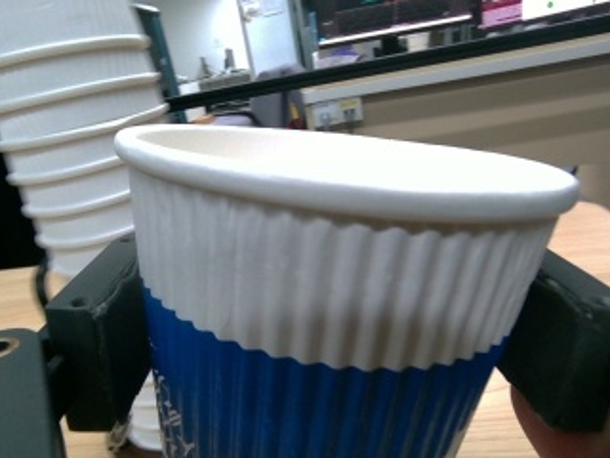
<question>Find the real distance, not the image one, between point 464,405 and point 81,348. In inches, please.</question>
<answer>Best guess: 2.4 in.</answer>
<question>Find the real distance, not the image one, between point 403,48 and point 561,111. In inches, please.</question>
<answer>Best guess: 25.0 in.</answer>
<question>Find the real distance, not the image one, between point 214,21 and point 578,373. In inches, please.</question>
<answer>Best guess: 191.6 in.</answer>
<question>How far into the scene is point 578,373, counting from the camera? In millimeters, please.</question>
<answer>Around 69 mm.</answer>
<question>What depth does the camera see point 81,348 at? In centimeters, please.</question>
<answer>6.3 cm from the camera.</answer>
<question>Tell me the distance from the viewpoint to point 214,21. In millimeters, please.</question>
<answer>Looks like 4293 mm.</answer>
